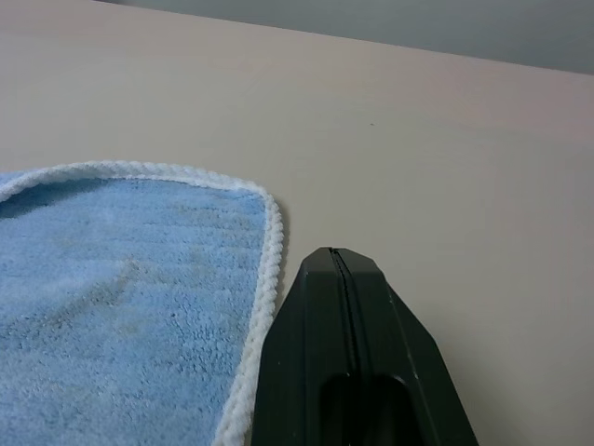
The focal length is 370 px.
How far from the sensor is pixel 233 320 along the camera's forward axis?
0.132 meters

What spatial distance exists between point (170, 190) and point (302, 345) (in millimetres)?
146

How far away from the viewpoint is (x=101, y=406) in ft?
0.365

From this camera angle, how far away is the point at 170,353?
4.88 inches

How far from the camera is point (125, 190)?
0.610 ft

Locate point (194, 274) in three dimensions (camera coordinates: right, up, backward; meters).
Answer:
(-0.042, -0.021, -0.151)

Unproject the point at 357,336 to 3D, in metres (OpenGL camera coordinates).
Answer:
(0.010, -0.019, -0.063)

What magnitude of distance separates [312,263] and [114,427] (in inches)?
3.26

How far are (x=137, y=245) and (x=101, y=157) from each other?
0.084 meters

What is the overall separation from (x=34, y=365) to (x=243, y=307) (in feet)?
0.233

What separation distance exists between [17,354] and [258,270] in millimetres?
88

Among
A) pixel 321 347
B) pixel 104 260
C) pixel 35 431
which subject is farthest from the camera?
pixel 104 260

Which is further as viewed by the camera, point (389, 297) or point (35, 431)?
point (35, 431)

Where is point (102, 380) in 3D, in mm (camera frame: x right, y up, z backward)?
(-63, -51, -117)

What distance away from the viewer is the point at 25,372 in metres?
0.117

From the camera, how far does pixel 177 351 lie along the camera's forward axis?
12.4 centimetres

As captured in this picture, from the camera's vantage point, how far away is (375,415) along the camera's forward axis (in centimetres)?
6.1

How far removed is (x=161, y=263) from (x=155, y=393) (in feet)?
0.185

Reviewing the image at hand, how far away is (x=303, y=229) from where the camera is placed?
18.0 cm

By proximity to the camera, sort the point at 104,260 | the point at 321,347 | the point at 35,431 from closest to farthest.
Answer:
the point at 321,347, the point at 35,431, the point at 104,260

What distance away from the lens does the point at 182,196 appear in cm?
18.4

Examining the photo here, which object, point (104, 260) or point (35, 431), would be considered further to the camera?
point (104, 260)

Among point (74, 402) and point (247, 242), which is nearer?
point (74, 402)
